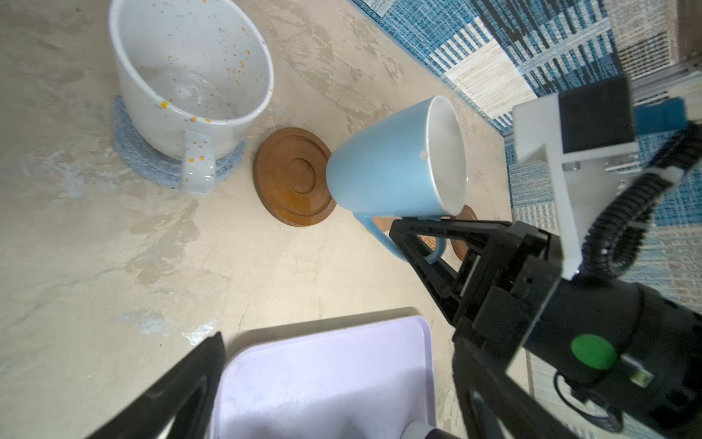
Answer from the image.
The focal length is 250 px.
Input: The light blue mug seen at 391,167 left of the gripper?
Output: no
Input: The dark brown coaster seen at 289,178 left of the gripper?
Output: yes
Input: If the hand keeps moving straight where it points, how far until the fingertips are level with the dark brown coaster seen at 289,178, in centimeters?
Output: 20.5
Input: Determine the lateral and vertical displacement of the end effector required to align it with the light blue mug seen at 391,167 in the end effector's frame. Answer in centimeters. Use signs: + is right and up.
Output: [4.0, 3.6]
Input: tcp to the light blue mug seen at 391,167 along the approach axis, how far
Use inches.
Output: 4.1
